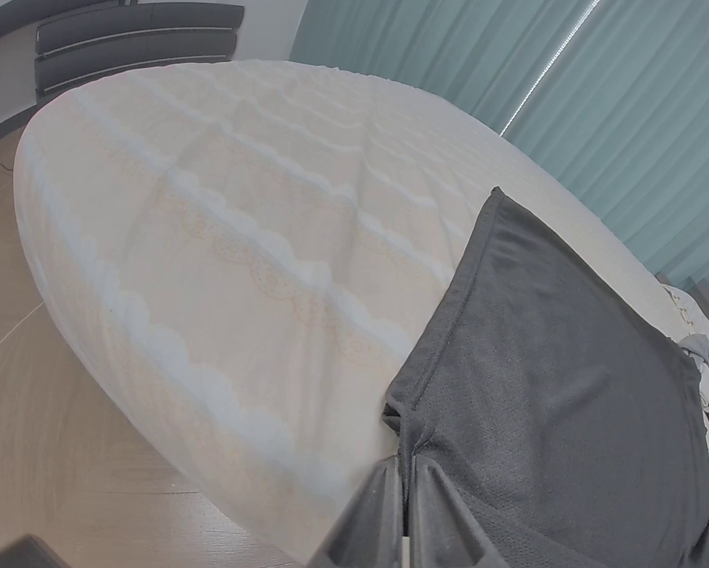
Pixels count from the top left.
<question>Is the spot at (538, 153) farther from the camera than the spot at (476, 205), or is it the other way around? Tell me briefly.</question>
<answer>The spot at (538, 153) is the more distant one.</answer>
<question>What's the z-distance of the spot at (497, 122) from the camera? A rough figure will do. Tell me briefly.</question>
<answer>It's about 132 cm away.</answer>
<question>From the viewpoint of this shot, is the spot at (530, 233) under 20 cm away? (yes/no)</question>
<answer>no</answer>
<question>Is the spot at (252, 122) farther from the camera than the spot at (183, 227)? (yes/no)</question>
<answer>yes</answer>
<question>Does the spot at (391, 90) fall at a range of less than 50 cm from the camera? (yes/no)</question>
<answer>no</answer>
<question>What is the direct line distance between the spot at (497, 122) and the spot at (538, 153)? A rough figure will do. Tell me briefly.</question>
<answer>I get 29 cm.</answer>
